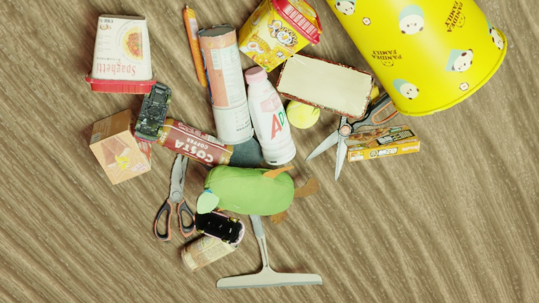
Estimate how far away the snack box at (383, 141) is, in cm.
113.9
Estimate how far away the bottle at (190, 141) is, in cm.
105.9
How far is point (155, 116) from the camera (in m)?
0.978
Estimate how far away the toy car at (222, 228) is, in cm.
114.0
